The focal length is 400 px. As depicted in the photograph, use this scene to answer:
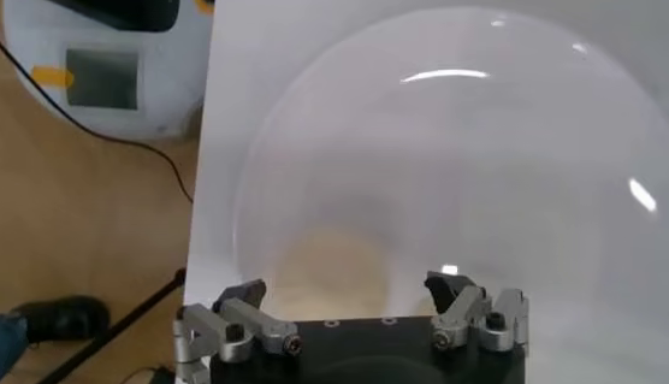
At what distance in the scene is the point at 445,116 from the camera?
0.293m

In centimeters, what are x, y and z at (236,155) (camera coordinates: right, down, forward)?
(-7.6, -2.8, 30.6)

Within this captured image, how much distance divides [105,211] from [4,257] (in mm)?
316

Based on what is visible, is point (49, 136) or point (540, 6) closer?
point (540, 6)

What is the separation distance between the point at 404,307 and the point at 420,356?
158 mm

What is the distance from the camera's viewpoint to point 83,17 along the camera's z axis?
2.623ft

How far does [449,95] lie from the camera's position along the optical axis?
0.955 ft

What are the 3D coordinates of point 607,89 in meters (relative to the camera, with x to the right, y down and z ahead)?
(0.191, -0.072, 0.280)

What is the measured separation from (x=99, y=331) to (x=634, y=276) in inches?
45.24

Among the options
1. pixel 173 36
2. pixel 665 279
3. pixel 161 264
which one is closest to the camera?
pixel 665 279

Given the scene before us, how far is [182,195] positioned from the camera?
1.033 meters

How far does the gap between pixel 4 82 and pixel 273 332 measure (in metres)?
1.325

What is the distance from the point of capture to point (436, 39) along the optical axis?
0.284 m

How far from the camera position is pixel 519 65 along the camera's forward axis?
0.286m

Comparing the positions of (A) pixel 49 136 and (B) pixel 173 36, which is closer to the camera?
(B) pixel 173 36

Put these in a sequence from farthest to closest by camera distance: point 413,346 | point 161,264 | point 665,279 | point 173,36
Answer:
point 161,264 > point 173,36 > point 665,279 > point 413,346

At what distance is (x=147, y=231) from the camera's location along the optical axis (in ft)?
3.394

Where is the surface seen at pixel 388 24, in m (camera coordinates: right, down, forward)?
(0.038, -0.120, 0.285)

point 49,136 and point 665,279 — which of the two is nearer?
point 665,279

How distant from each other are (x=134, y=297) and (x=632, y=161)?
1.097m

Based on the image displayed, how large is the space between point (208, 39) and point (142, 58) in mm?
141

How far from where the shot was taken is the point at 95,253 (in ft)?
3.413

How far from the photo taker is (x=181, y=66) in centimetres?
81.1
